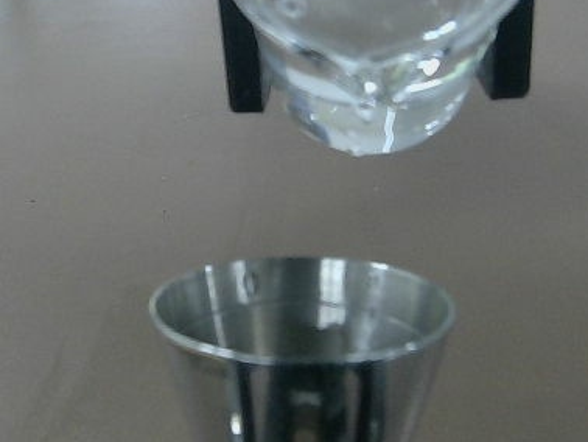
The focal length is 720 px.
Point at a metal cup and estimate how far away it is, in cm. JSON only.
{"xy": [301, 417], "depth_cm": 13.7}
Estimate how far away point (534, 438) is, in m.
0.307
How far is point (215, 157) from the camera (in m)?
0.537
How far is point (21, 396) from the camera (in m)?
0.348
